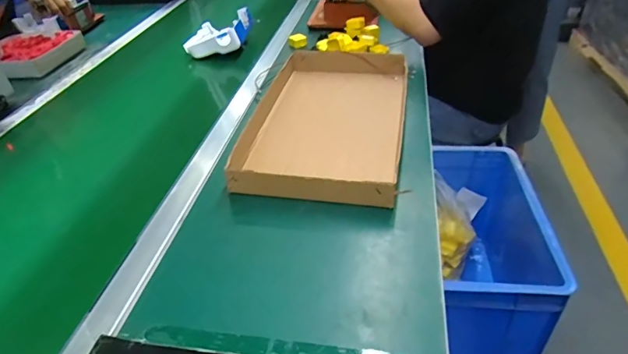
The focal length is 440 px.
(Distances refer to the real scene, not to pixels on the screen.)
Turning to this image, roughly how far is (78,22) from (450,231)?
3.891ft

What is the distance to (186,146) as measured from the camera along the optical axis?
1.135 meters

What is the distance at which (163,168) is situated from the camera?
1.123 metres

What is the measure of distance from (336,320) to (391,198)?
198mm

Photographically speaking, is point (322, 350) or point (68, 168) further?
point (68, 168)

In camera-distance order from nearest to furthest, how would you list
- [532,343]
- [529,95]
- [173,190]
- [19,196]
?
[173,190] < [532,343] < [19,196] < [529,95]

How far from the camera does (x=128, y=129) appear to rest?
1.080m

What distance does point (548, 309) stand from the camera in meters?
0.719

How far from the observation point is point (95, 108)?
3.468ft

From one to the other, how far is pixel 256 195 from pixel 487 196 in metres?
0.657

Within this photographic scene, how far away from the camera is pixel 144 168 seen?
1.104 meters

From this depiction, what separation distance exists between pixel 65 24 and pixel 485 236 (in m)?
1.284

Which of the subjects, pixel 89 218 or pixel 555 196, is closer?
pixel 89 218

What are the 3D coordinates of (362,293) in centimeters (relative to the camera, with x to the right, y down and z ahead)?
(5.6, 13.4, 50.3)

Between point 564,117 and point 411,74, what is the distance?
1.752 metres

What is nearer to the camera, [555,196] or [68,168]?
[68,168]

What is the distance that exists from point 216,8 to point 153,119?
98.2 centimetres

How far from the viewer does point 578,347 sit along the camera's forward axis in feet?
4.773

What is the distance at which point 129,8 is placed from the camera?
149.0 cm

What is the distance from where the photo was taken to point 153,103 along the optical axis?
43.43 inches

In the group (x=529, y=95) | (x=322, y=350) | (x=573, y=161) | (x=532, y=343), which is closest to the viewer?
(x=322, y=350)

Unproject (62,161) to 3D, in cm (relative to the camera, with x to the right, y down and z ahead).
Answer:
(-57.4, -3.5, 100.3)

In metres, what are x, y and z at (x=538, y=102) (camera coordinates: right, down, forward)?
(0.844, -0.279, 1.648)
